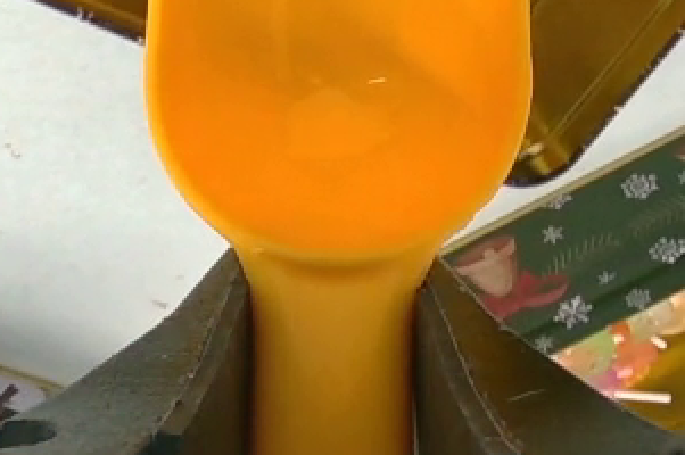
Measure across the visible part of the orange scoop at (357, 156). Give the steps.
Real span ≈ 4.9 cm
Edges: (160, 156), (513, 156)
Apparent span = 513 − 160 = 353 px
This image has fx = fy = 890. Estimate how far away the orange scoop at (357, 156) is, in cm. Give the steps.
Distance = focal length × real span / apparent span = 890 × 4.9 / 353 = 12.4 cm
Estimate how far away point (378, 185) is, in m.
0.122
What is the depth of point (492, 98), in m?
0.126
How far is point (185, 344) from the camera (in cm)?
9.9
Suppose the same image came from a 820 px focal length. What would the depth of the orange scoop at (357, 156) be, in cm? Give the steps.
Distance = focal length × real span / apparent span = 820 × 4.9 / 353 = 11.4 cm
